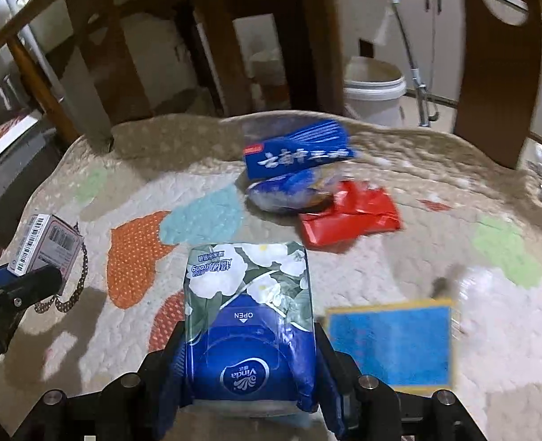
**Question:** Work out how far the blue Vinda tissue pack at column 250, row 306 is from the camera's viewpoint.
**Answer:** 3.8 in

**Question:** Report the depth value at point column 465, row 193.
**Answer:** 9.6 in

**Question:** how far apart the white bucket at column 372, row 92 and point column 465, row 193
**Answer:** 21.0 in

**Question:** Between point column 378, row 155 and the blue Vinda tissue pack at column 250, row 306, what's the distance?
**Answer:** 9.4 in

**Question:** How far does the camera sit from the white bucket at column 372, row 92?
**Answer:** 26.1 in

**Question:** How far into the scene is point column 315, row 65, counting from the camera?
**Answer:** 9.2 in

